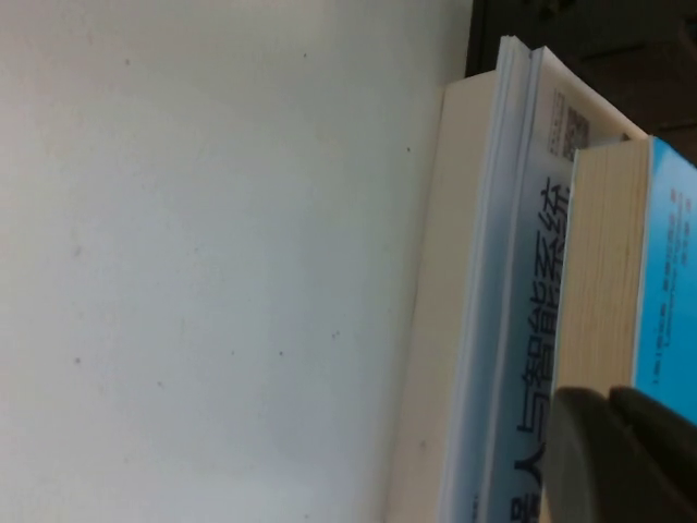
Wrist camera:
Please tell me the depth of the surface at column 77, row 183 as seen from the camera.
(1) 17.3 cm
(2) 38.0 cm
1
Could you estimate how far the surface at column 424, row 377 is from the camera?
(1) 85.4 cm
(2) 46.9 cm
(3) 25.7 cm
3
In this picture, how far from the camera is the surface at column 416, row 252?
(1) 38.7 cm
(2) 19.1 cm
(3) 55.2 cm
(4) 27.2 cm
4
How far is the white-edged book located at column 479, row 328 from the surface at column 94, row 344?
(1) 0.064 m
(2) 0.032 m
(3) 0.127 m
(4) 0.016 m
3
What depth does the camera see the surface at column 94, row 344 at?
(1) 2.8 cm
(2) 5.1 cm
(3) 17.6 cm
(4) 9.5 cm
3
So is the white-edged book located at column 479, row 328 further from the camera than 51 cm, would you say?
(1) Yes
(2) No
2
